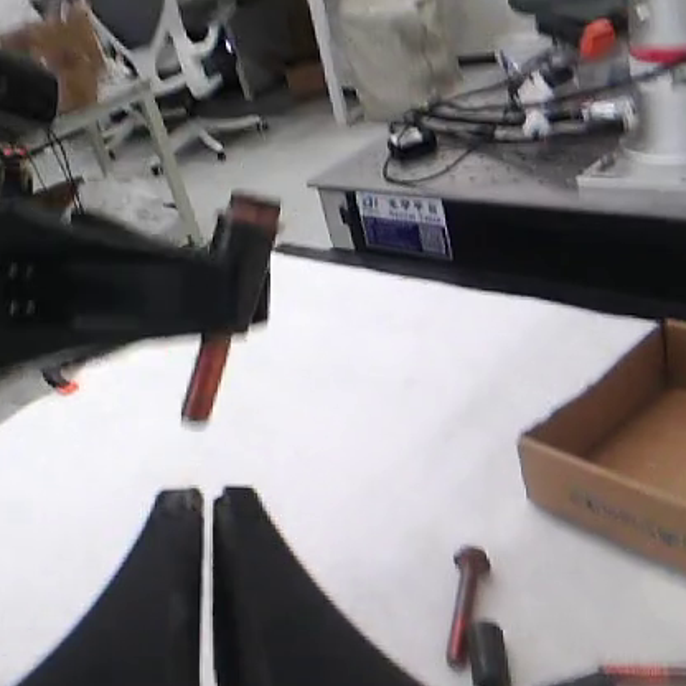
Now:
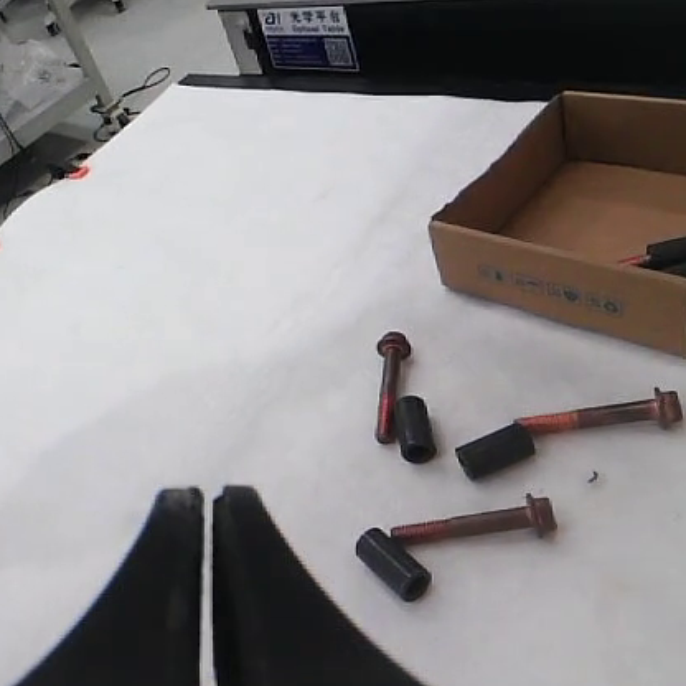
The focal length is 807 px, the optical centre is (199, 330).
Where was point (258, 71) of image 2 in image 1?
[350, 247]
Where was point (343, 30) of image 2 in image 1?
[440, 221]
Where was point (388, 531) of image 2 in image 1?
out of view
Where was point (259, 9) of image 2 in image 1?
[358, 191]
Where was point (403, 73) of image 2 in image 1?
[496, 268]
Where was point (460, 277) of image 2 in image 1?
[548, 497]
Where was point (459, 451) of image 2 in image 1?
out of view
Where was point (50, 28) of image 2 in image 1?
[153, 170]
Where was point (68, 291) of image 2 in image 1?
[141, 441]
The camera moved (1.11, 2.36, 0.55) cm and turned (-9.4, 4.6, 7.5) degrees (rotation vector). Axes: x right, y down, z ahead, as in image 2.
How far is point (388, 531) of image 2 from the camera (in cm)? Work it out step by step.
In image 1: out of view, so can't triangulate
Depth by eye ≈ 39.9 cm
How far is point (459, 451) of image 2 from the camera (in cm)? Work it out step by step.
In image 1: out of view, so can't triangulate
Depth by eye ≈ 40.0 cm
